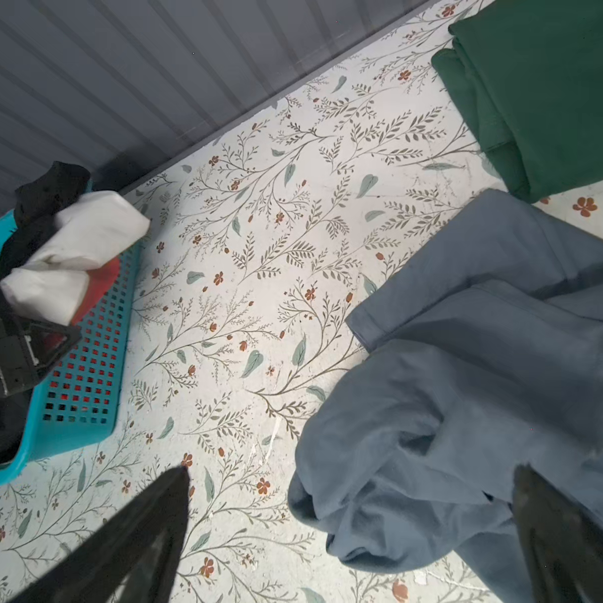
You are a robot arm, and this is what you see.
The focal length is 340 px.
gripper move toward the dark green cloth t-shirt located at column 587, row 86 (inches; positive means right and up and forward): 7.6, 4.1, 9.8
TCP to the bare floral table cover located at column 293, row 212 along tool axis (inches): 13.9
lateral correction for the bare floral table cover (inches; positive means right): -2.6
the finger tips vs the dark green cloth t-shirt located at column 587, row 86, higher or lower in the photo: lower
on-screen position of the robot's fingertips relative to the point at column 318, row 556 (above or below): above
